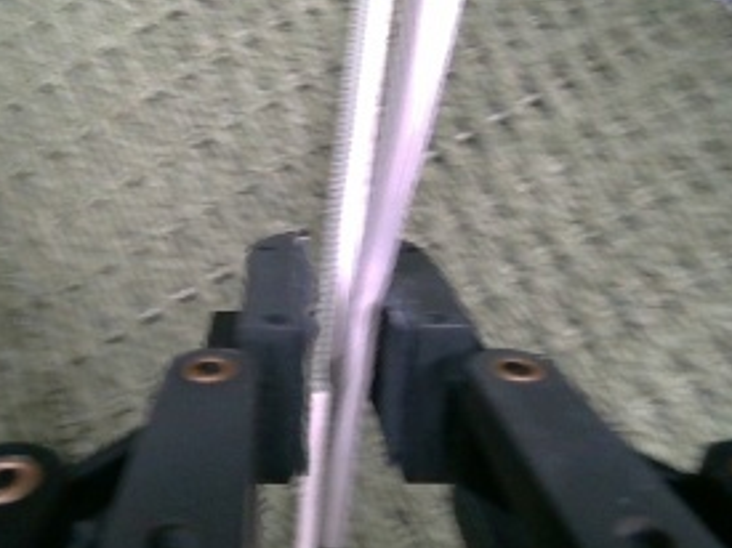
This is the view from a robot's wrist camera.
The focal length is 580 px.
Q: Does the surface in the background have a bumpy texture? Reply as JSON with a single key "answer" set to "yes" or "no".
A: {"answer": "yes"}
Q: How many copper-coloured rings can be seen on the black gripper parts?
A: Three rings
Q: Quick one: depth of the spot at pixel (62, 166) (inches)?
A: 7.4
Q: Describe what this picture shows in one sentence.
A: A black gripper is around a long, pale pinkish-white strip, above a textured greenish-grey surface.
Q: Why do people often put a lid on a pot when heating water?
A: The lid keeps heat in, so the water boils sooner.
